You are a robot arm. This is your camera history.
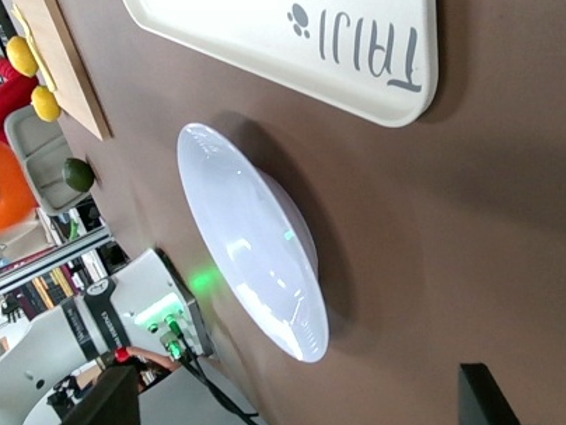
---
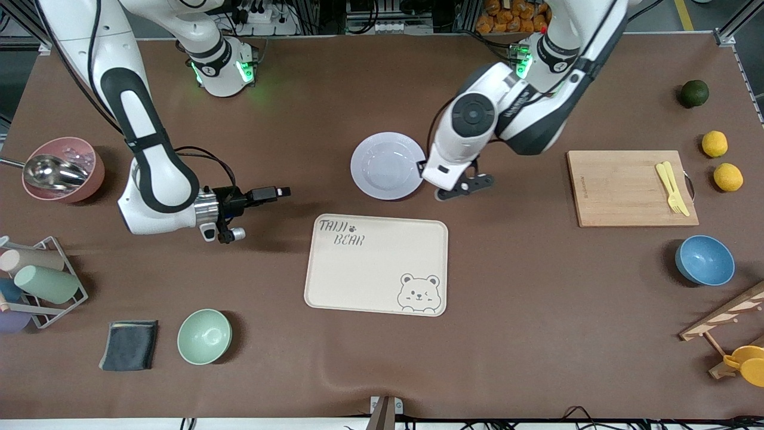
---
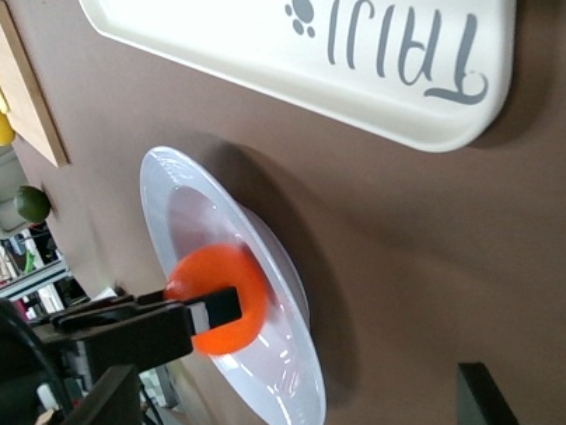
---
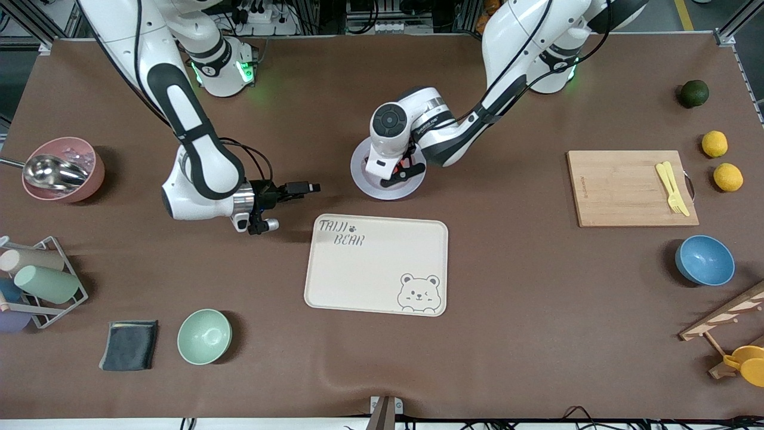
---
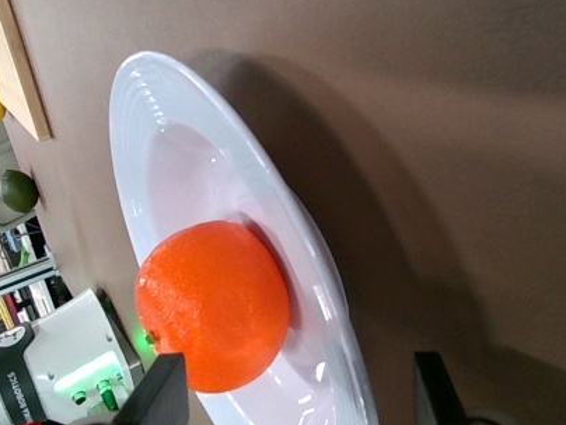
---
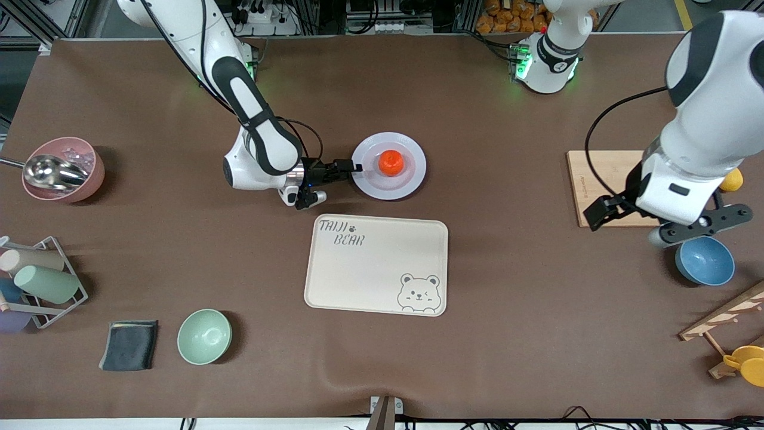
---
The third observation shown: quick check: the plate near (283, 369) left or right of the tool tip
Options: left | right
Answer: left
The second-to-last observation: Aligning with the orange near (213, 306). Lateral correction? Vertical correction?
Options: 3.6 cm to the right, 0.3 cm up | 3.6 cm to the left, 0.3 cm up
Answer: 3.6 cm to the left, 0.3 cm up
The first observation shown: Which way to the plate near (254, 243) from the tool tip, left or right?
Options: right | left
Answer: left
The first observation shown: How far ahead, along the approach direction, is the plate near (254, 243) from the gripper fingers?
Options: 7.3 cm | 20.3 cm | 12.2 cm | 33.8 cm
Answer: 33.8 cm
